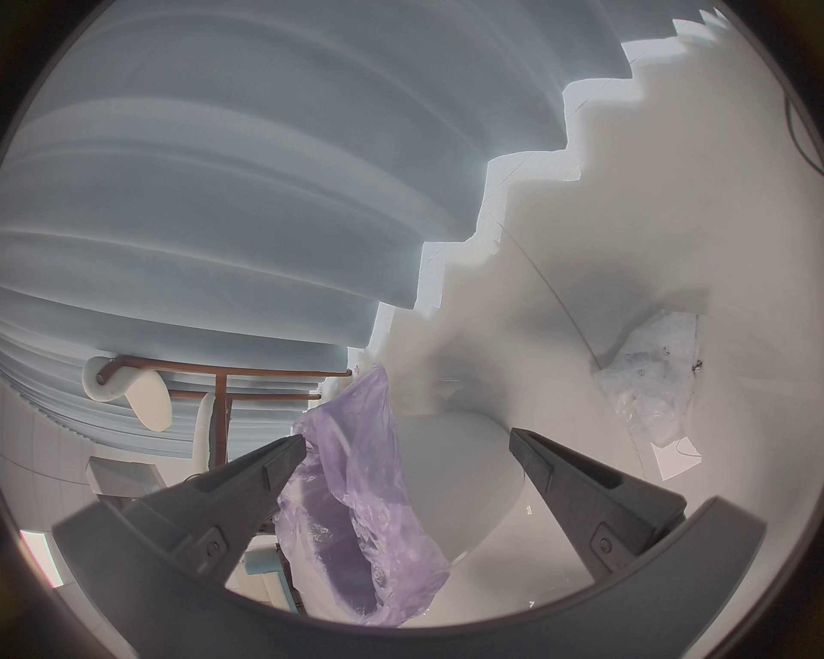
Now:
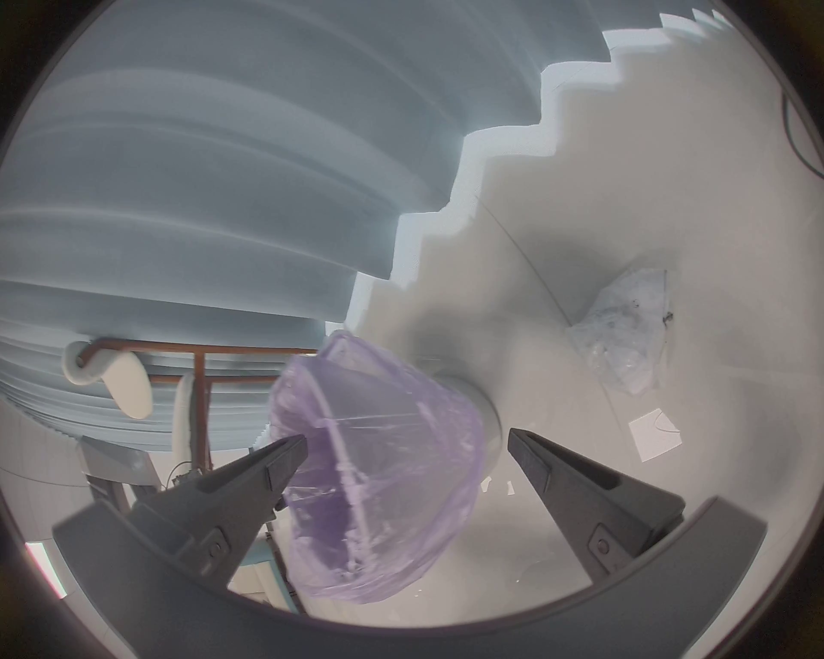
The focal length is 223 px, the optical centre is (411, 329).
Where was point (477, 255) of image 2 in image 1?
[502, 286]
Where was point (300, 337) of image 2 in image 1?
[321, 361]
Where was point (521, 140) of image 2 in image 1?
[544, 164]
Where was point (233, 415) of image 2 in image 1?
[253, 429]
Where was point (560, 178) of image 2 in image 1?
[587, 206]
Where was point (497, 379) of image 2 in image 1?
[521, 416]
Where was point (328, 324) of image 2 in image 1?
[351, 350]
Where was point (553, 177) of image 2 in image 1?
[580, 205]
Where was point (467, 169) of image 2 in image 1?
[489, 195]
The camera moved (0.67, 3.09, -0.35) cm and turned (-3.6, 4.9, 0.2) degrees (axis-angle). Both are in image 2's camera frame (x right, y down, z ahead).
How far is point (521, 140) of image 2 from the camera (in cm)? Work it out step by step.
In image 1: (544, 164)
Lens distortion: too large to triangulate
Depth by eye ~ 27.1 cm
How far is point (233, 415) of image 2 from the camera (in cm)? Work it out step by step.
In image 1: (253, 429)
Lens distortion: too large to triangulate
Depth by eye ~ 100.6 cm
